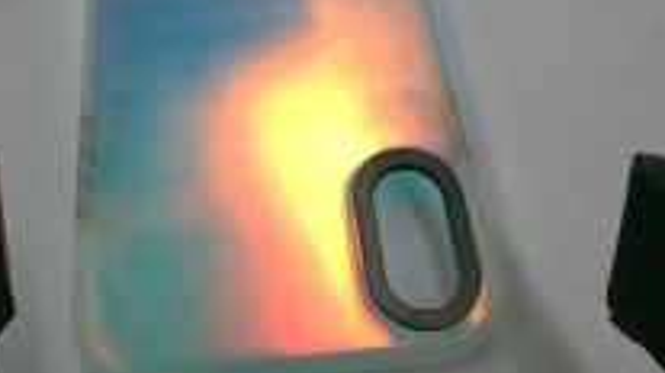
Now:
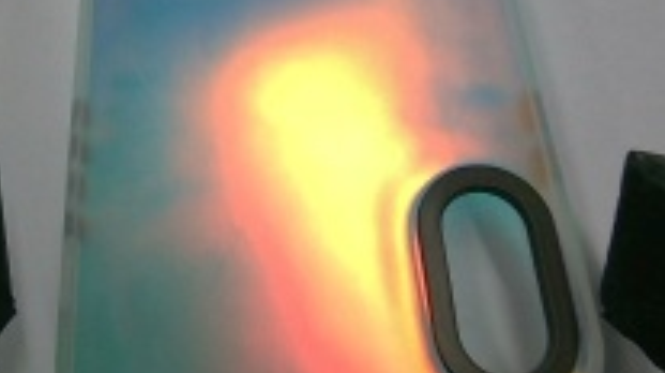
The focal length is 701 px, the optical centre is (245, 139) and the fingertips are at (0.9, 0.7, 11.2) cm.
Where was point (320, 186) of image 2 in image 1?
[279, 172]
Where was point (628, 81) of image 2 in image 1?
[531, 80]
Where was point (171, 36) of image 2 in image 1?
[159, 61]
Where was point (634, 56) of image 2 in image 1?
[537, 59]
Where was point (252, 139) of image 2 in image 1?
[224, 138]
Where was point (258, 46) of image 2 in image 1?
[229, 66]
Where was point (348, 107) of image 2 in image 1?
[300, 109]
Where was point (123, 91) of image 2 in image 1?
[121, 106]
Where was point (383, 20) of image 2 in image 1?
[329, 41]
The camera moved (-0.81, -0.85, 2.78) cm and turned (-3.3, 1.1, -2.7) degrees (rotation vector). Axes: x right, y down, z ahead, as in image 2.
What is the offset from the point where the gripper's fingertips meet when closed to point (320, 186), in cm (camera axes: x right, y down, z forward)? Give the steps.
In image 1: (279, 172)
Lens distortion: small
Corrected for the turn = (279, 172) rotated by (3.3, -1.1, 2.7) degrees = (265, 133)
Shift in x = 265 − 320 = -55 px
Pixels from centre = 265 − 245 = 20 px
Depth = (focal length × move right − pixels from centre × move ahead) / shift = (701 × (-0.81) − 20 × 2.78) / (-55) = (-567.81 − 55.6) / (-55) = -623.41 / (-55) = 11.3 cm
Right of the camera = (x − centre x) × depth / focal length = (320 − 245) × 11.3 / 701 = 1.2 cm
Down from the camera = (y − centre y) × depth / focal length = (186 − 139) × 11.3 / 701 = 0.8 cm
From the fingertips = (right, down, depth) − fingertips = (1.2, 0.8, 11.3) − (0.9, 0.7, 11.2) = (0.3, 0.1, 0.1) cm
Between the fingers? yes
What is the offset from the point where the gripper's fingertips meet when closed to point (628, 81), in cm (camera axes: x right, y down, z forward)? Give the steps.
In image 1: (531, 80)
Lens distortion: small
Corrected for the turn = (531, 80) rotated by (3.3, -1.1, 2.7) degrees = (520, 53)
Shift in x = 520 − 628 = -108 px
Pixels from centre = 520 − 245 = 275 px
Depth = (focal length × move right − pixels from centre × move ahead) / shift = (701 × (-0.81) − 275 × 2.78) / (-108) = (-567.81 − 764.5) / (-108) = -1332.31 / (-108) = 12.3 cm
Right of the camera = (x − centre x) × depth / focal length = (628 − 245) × 12.3 / 701 = 6.7 cm
Down from the camera = (y − centre y) × depth / focal length = (81 − 139) × 12.3 / 701 = -1.0 cm
From the fingertips = (right, down, depth) − fingertips = (6.7, -1.0, 12.3) − (0.9, 0.7, 11.2) = (5.8, -1.7, 1.1) cm
Between the fingers? no
